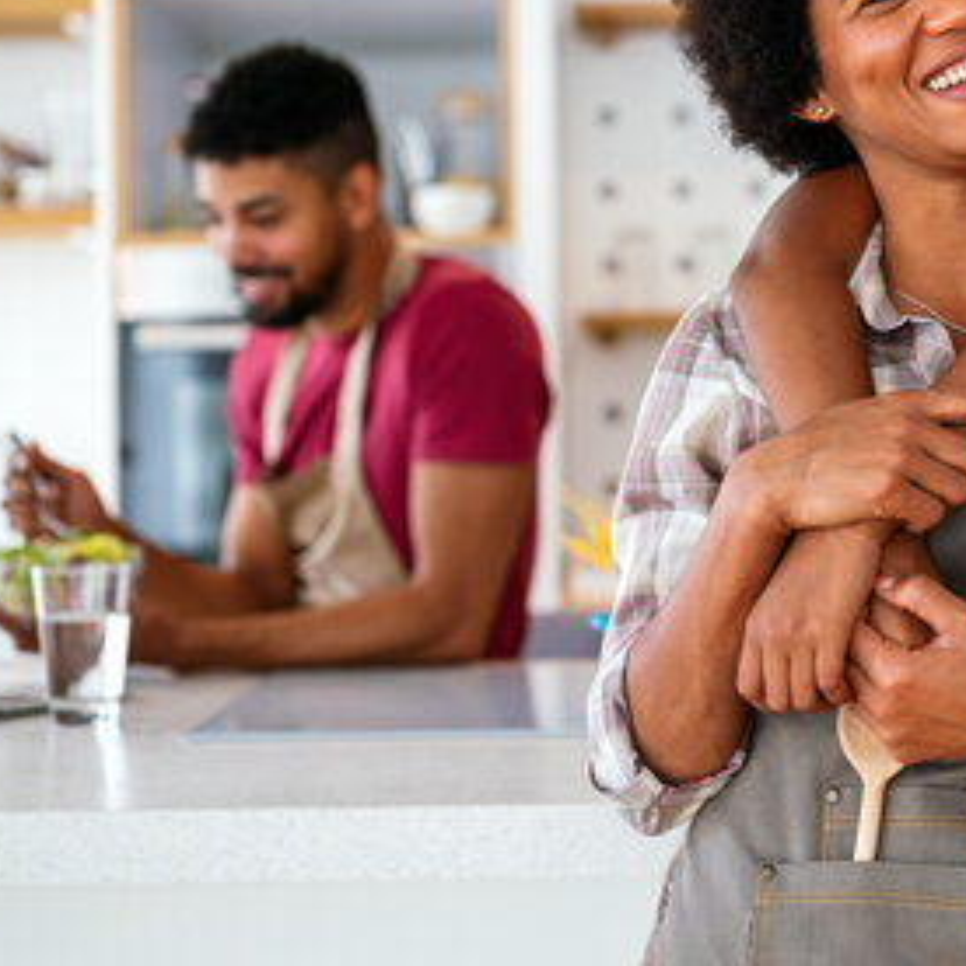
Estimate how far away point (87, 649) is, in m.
1.760
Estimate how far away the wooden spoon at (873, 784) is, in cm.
111.9
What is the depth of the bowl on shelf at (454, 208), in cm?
380.7
